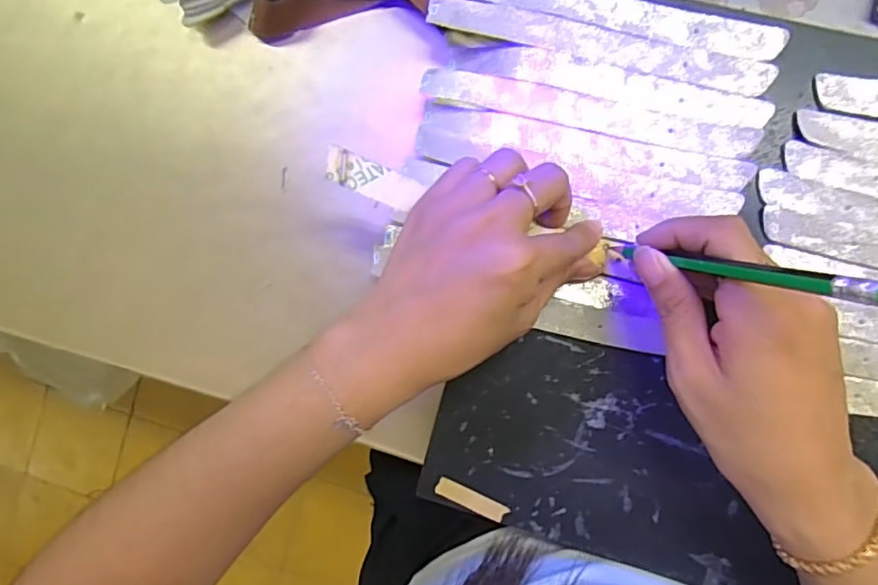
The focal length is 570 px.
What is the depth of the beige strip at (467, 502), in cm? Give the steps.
Opposite edges: (436, 483), (504, 516)
Physical size: about 4.3 cm
Size in the image = sqrt((504 - 436)^2 + (516 - 483)^2) = 76 px
Depth = focal length * physical size / size in the image = 570 * 4.3 / 76 = 32.2 cm
